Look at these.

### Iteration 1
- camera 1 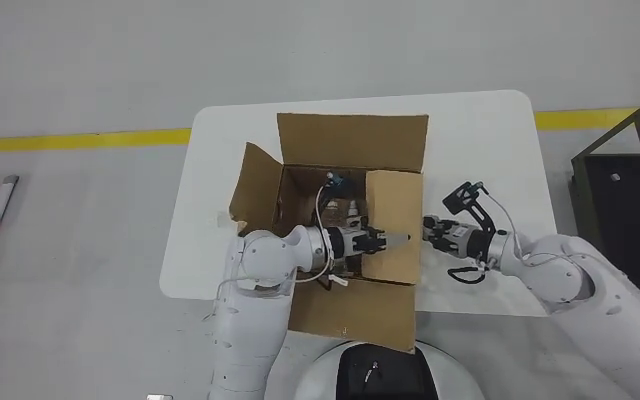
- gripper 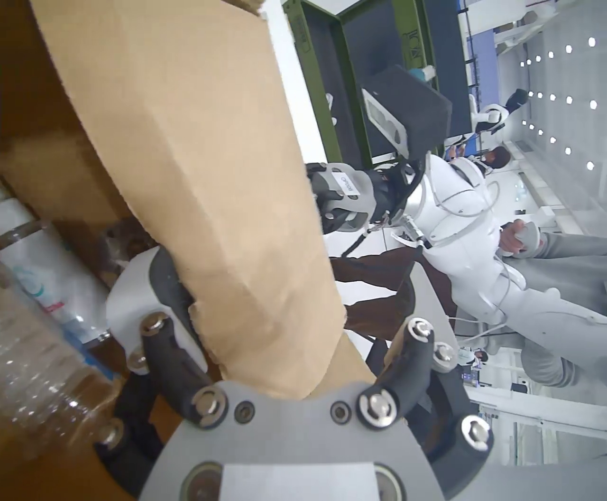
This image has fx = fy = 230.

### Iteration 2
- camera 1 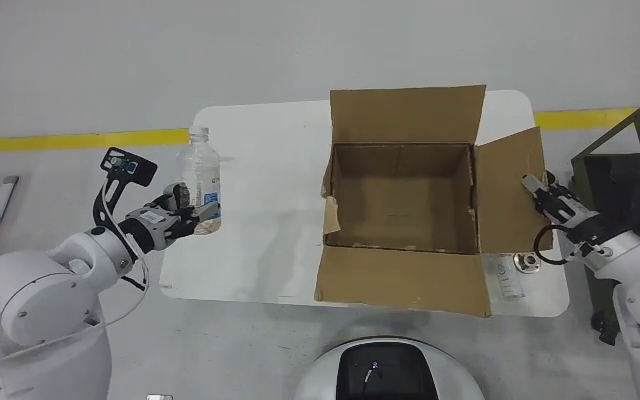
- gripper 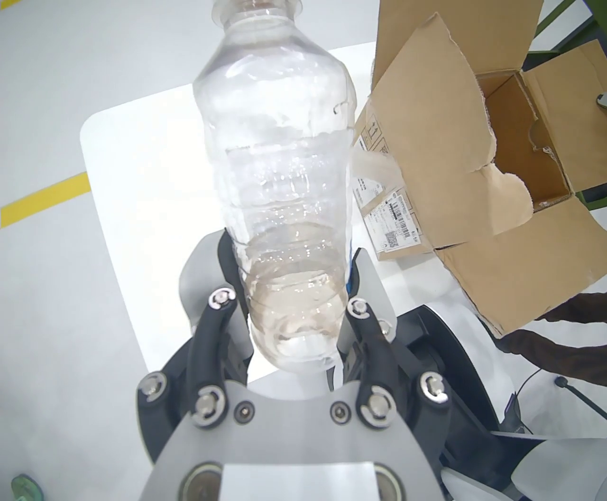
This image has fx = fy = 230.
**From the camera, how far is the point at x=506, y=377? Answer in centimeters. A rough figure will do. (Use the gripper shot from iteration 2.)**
About 74 centimeters

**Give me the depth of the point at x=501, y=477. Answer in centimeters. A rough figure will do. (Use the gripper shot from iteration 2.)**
About 57 centimeters

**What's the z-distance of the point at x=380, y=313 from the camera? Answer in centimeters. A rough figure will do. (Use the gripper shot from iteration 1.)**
About 88 centimeters

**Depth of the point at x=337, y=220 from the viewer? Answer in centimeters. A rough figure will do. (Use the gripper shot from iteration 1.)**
About 22 centimeters

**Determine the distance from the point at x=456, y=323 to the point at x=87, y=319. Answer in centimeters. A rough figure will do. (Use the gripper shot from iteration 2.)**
About 148 centimeters

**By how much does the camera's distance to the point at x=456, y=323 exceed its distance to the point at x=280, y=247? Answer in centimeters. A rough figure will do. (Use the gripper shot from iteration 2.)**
About 68 centimeters

